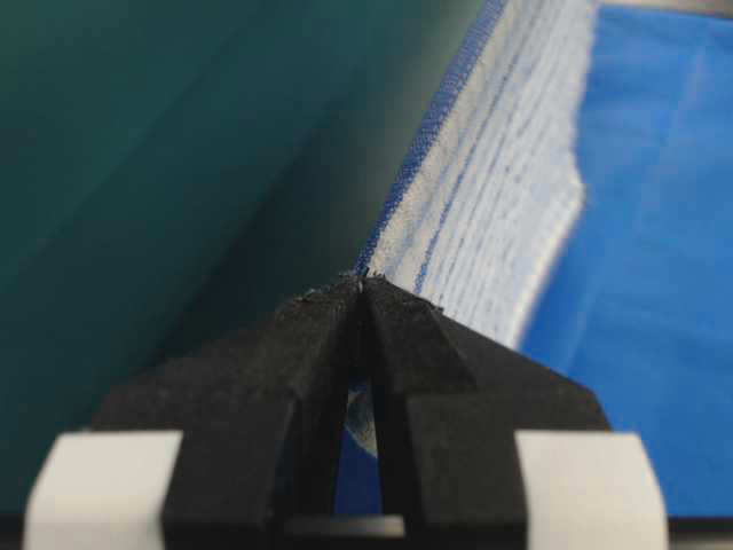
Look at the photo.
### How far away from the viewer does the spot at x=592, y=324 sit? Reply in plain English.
43.9 cm.

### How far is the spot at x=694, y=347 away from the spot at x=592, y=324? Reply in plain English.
Close to 5.7 cm.

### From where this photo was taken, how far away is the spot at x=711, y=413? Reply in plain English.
Estimated at 38.9 cm.

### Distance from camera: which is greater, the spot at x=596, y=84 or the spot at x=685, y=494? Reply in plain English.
The spot at x=596, y=84 is the farther one.

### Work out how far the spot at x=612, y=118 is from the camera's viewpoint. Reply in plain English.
Its depth is about 56.9 cm.

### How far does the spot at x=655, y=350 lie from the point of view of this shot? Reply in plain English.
It's 42.0 cm away.

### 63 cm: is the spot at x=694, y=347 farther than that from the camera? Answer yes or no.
No

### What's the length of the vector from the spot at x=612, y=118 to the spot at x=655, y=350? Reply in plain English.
About 22.4 cm apart.

